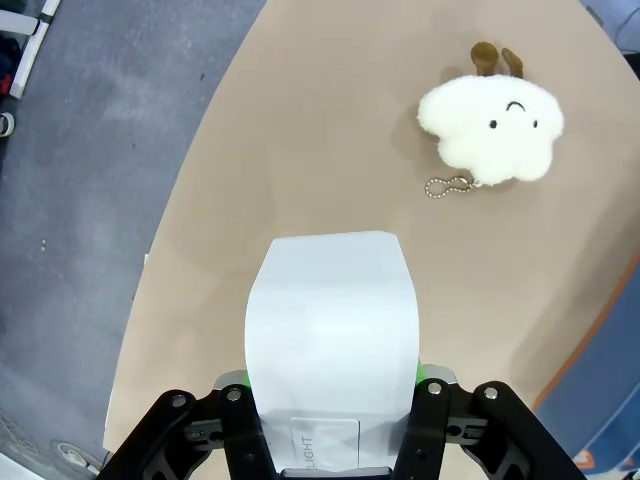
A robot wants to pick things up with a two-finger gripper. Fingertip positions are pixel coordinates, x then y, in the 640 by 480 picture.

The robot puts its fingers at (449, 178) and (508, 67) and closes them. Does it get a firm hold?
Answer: Yes

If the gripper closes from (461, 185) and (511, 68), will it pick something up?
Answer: Yes

